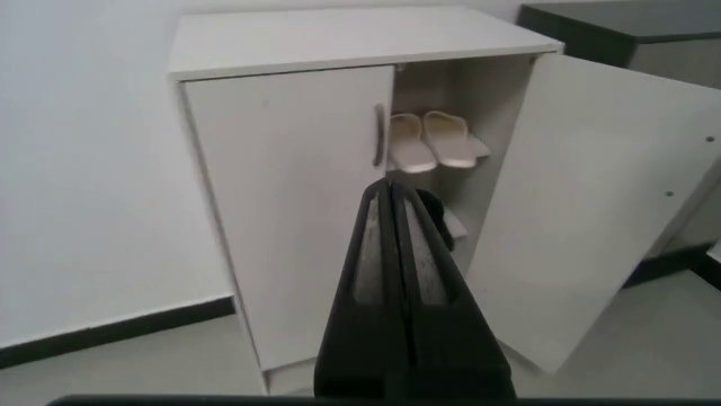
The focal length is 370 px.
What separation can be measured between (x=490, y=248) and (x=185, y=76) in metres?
0.56

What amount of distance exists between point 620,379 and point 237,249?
0.96 m

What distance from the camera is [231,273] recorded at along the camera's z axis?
51.1 cm

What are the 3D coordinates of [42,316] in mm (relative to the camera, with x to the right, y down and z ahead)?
(-680, 230, 795)

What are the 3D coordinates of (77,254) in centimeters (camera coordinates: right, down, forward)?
(-55.7, 8.9, 73.0)

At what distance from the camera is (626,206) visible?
0.49 meters

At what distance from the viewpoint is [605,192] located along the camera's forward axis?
501 mm

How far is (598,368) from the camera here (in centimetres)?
91.1

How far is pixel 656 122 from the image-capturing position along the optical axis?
42.3 cm

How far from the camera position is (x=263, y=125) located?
400 mm

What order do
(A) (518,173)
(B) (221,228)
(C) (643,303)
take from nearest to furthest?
(B) (221,228)
(A) (518,173)
(C) (643,303)

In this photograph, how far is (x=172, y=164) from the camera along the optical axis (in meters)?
0.67

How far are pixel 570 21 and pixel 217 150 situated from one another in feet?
1.93

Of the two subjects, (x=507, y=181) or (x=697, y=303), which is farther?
(x=697, y=303)

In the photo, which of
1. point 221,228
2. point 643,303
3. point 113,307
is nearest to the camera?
point 221,228

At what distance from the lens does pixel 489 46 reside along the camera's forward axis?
43.5 cm

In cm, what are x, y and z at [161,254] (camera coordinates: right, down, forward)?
(-42.1, 9.6, 79.0)

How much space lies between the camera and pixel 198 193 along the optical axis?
72.6 cm

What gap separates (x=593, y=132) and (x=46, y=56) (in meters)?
0.76

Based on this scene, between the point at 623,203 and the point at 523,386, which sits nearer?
the point at 623,203

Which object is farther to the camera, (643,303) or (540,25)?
(643,303)

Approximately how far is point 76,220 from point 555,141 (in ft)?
2.71

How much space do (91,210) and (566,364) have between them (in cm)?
109.0
